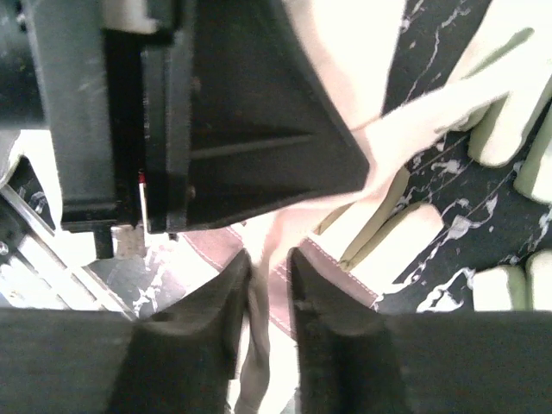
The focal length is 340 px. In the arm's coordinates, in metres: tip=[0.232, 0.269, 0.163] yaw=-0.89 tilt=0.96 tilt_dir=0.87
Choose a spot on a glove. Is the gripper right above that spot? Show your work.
Glove: pixel (503, 124)
Going straight down, the gripper lands at: (270, 255)
Offset right in the image ≈ 0.140 m
Offset up in the image ≈ 0.091 m
Image right, in the arm's axes = (cos(yaw), sin(yaw)) = (cos(-0.89), sin(-0.89)) = (0.629, -0.777)
Image up, in the arm's axes = (-sin(yaw), cos(yaw)) = (0.777, 0.629)
Move = offset right * image right + offset up * image up = 0.140 * (0.629, -0.777) + 0.091 * (0.777, 0.629) = (0.159, -0.052) m
Target = tip + move = (0.232, 0.269) + (0.159, -0.052) = (0.391, 0.217) m
Distance to move = sqrt(0.159^2 + (-0.052)^2) = 0.167 m
Lined up (within 0.02 m)? 0.167 >= 0.02, so no
